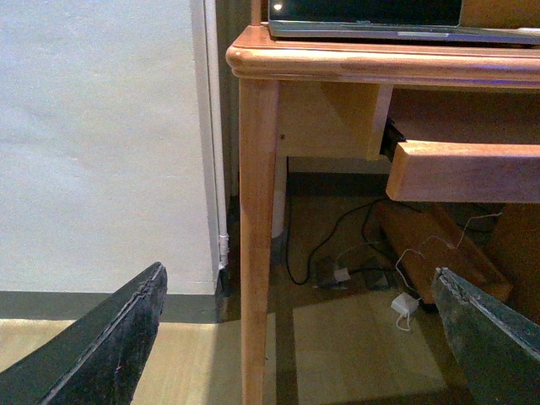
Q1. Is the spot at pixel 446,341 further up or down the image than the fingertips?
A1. In the image, the spot at pixel 446,341 appears further down.

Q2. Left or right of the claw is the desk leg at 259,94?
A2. My answer: left.

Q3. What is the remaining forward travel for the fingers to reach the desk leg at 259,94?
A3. That'd be 25.7 cm.

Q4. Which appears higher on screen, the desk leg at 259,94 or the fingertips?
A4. In the image, the desk leg at 259,94 appears higher than the fingertips.

